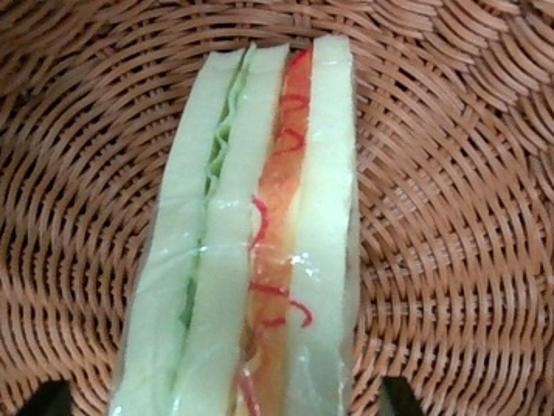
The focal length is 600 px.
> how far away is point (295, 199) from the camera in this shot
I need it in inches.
That's 5.7 inches.
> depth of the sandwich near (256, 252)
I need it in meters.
The camera is 0.140 meters from the sandwich near (256, 252).
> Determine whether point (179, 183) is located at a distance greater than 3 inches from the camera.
Yes
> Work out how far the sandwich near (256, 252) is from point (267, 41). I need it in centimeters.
I'd say 8.6 centimeters.
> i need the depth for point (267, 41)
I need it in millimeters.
196 millimeters.
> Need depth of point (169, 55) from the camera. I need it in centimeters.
Looks like 20.1 centimeters.
